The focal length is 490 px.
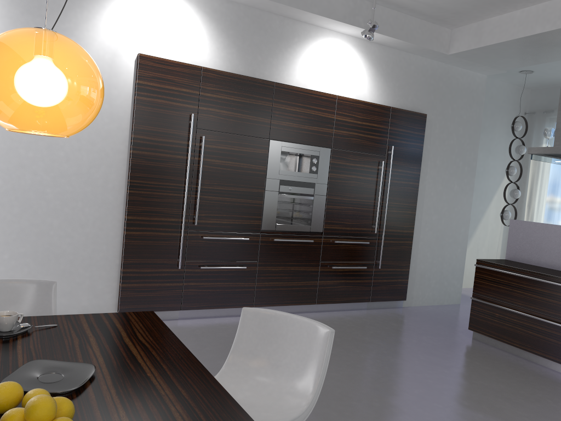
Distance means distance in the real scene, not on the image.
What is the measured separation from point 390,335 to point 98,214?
312 cm

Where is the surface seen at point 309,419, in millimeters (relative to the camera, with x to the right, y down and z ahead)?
(183, 1306, 3037)

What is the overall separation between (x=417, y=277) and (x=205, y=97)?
3642 millimetres

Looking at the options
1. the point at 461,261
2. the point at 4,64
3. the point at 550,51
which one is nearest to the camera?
the point at 4,64

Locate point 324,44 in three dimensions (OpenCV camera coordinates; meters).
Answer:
(0.49, -1.84, 5.40)

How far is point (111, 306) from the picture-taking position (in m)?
4.55

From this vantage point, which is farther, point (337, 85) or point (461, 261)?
point (461, 261)

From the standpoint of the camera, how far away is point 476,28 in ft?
18.2

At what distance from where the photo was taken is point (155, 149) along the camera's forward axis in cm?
455

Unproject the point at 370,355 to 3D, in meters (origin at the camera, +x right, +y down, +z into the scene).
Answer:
(0.80, 1.29, 4.34)

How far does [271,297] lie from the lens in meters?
5.31

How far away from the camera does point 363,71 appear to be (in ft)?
18.7

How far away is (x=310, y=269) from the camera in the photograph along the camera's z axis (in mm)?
5519

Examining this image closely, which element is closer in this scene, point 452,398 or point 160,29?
point 452,398

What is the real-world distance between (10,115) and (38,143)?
3087mm

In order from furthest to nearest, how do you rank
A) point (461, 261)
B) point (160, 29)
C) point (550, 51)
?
point (461, 261)
point (550, 51)
point (160, 29)

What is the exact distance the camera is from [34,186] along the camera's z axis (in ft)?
13.6

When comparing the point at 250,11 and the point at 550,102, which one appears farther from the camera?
the point at 550,102

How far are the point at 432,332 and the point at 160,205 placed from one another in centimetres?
318

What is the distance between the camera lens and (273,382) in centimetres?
230

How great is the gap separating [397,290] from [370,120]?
218 cm

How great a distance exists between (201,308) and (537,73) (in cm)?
617

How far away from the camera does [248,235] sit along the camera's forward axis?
5099mm
